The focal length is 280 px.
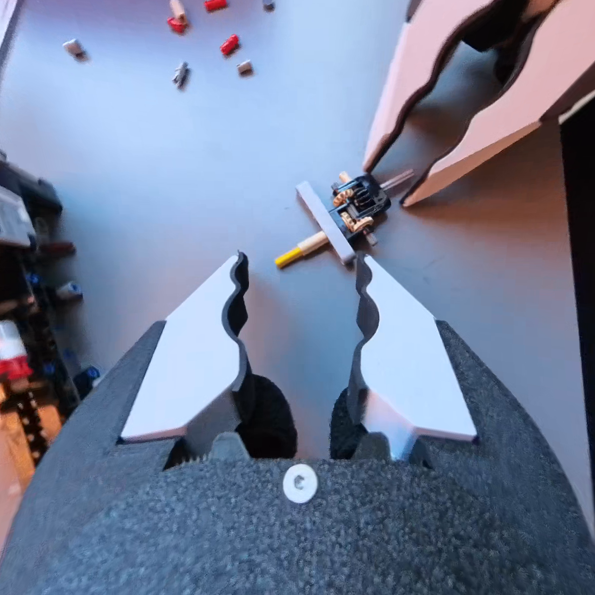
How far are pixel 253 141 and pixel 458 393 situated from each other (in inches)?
6.87

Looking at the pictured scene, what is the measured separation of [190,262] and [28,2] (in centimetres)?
24.1

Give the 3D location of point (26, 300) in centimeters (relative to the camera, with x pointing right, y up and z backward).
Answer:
(-12.1, -0.1, -13.0)

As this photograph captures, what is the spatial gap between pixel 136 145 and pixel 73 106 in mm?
55

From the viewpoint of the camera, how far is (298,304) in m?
0.155

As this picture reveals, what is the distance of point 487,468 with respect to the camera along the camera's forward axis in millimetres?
56

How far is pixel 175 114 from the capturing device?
18.0 cm

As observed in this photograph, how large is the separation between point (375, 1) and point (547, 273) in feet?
0.701

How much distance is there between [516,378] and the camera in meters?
0.142

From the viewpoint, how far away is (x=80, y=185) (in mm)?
175

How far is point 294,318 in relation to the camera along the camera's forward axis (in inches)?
6.06

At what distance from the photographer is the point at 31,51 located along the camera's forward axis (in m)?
0.195

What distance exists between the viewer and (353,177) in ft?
0.544

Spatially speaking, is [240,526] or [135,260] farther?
[135,260]

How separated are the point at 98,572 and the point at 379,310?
3.36 inches

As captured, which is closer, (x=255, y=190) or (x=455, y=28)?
(x=455, y=28)

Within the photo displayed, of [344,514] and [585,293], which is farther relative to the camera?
[585,293]

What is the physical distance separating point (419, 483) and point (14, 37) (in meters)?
0.344

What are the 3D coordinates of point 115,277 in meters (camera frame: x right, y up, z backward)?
(-0.103, 0.012, -0.163)

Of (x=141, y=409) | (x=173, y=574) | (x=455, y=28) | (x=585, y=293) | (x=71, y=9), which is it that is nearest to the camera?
(x=173, y=574)

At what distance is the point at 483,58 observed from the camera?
0.174 meters

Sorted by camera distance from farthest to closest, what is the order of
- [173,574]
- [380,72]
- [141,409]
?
[380,72] → [141,409] → [173,574]

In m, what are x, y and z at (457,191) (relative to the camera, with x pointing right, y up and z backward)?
(0.094, 0.063, -0.161)
